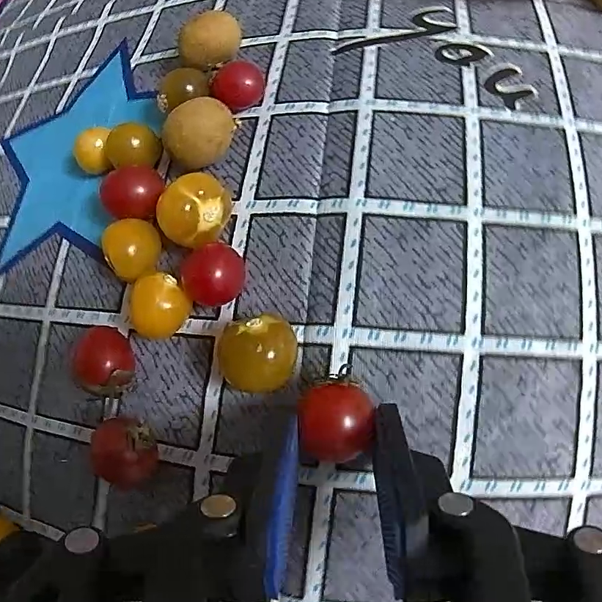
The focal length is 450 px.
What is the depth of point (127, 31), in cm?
19.5
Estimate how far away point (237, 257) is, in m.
0.14
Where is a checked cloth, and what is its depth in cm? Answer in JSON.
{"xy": [490, 247], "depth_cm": 13.9}
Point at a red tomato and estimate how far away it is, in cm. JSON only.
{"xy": [336, 422], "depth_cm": 11.4}
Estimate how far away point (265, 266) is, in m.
0.15
